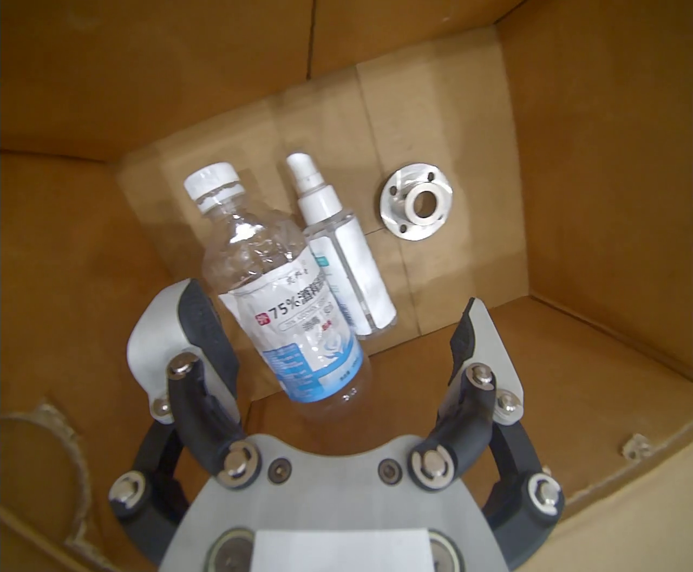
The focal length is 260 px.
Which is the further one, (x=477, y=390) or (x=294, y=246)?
(x=294, y=246)

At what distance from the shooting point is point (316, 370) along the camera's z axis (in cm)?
16.1

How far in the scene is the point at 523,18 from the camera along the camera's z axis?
0.145 metres

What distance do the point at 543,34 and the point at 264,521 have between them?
262mm

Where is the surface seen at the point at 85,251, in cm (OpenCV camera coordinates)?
(-13.8, -2.0, 13.4)

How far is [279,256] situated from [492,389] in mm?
117

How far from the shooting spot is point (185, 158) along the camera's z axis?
0.573ft

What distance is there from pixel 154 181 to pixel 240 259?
0.102 metres

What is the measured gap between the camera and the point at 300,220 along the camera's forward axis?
0.199m

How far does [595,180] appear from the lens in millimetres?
148

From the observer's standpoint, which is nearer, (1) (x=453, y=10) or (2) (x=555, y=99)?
(1) (x=453, y=10)

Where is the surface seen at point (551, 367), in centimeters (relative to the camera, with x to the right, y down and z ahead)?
(14.9, 5.5, 17.2)

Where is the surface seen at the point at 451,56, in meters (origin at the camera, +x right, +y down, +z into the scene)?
(0.082, -0.167, 0.175)

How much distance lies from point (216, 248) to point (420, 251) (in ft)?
0.524

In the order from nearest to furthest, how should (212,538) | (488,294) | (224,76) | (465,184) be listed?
(212,538)
(224,76)
(465,184)
(488,294)

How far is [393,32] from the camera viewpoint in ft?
0.454

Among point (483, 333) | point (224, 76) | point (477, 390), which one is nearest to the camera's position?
point (477, 390)

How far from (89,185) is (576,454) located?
12.39 inches

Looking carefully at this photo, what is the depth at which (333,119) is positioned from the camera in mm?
181

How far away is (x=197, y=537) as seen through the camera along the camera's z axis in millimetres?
48

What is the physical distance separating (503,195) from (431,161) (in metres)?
0.072

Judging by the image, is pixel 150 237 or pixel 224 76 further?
pixel 150 237

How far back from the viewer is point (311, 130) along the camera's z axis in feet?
0.594
